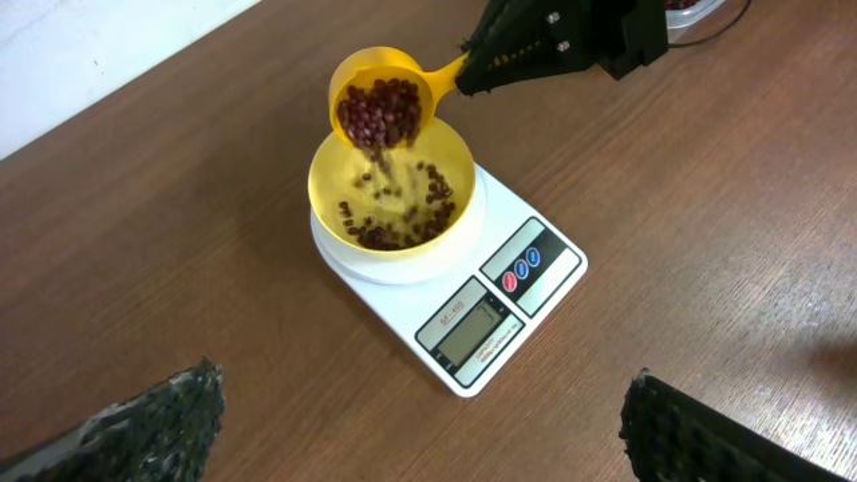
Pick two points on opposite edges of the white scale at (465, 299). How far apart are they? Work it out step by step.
Actual size ≈ 15.1 cm
Edges: (380, 317), (508, 189)
Size in the image = sqrt((508 - 380)^2 + (317 - 189)^2) = 181 px
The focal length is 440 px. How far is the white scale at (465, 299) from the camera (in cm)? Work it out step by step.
Distance = focal length * actual size / size in the image = 440 * 15.1 / 181 = 36.7 cm
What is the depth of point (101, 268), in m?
0.38
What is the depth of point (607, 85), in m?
0.45
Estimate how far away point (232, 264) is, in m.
0.38
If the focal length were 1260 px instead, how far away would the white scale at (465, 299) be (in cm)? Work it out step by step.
Distance = focal length * actual size / size in the image = 1260 * 15.1 / 181 = 105.1 cm
